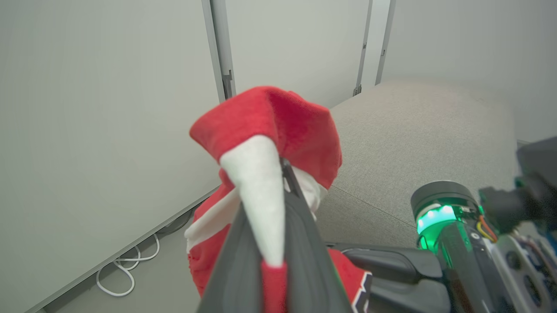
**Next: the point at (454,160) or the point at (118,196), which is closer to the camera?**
The point at (454,160) is closer.

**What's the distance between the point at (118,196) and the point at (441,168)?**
About 80.2 cm.

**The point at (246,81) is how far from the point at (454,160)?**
66.3 cm or so.

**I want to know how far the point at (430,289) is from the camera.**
Roughly 9.9 cm from the viewpoint.

